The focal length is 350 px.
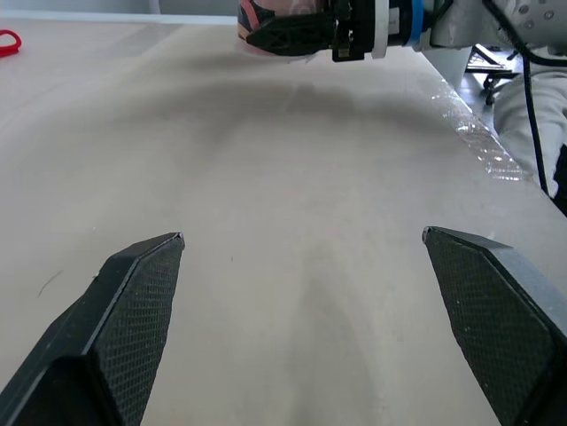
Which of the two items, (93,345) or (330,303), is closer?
(93,345)

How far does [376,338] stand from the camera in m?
0.12

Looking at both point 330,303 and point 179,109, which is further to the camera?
point 179,109

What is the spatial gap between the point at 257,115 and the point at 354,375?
216mm

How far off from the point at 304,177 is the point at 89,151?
148 mm

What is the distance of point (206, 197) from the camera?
192mm

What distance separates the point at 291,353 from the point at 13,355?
0.09m

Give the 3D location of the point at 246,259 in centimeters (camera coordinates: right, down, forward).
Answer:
(-1.7, 2.1, 15.5)

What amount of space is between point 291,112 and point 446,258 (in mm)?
222

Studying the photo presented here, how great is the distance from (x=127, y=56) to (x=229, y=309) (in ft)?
1.35

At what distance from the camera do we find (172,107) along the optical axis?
0.965 ft

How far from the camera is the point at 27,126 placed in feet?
0.87

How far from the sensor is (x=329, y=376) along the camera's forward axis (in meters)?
0.11

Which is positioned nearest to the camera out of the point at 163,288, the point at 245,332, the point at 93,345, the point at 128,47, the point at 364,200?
the point at 93,345

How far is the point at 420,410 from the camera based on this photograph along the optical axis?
10.4 cm

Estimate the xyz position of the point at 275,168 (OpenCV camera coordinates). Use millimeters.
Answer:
(-6, -28, 218)

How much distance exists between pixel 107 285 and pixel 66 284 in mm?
94

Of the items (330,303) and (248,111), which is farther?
(248,111)

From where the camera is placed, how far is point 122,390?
0.06m

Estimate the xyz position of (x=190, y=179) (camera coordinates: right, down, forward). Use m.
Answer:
(-0.056, -0.019, 0.206)

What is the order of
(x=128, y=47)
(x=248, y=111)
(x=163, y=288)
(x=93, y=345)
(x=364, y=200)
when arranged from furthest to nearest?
(x=128, y=47) → (x=248, y=111) → (x=364, y=200) → (x=163, y=288) → (x=93, y=345)

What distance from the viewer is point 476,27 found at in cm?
26.7

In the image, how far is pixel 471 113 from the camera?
11.47 inches
